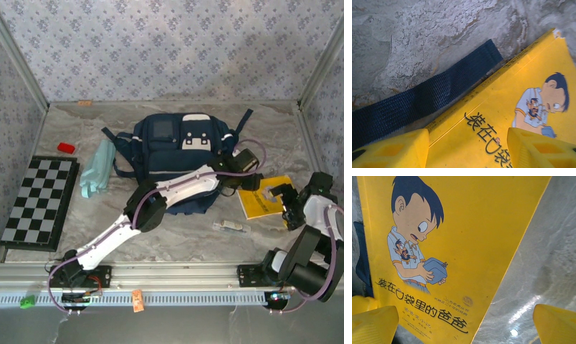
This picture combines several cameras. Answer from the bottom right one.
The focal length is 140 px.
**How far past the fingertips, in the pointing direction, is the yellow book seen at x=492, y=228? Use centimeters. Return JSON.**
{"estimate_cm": 1.5}

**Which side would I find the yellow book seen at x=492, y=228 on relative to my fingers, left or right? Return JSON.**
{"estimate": "right"}

